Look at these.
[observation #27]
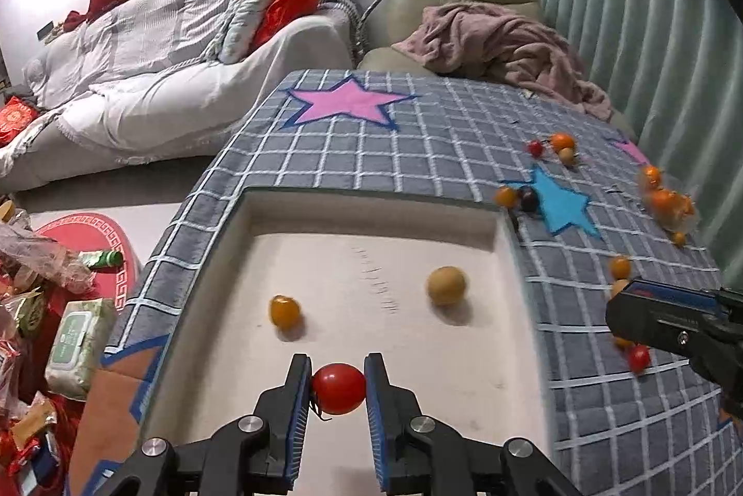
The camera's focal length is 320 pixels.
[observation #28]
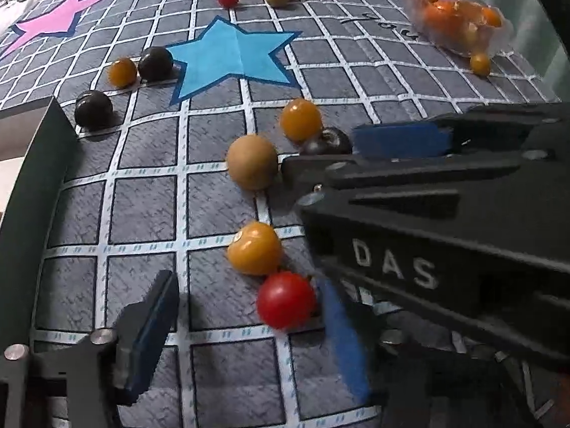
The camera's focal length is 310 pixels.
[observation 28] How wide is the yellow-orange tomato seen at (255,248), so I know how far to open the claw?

21 mm

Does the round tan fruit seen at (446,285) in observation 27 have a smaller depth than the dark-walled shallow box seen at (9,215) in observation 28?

no

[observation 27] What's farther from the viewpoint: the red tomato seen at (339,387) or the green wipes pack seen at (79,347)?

the green wipes pack

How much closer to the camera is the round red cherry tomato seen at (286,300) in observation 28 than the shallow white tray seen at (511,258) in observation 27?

97 mm

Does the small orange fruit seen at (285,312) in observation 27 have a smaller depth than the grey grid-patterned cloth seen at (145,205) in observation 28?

no

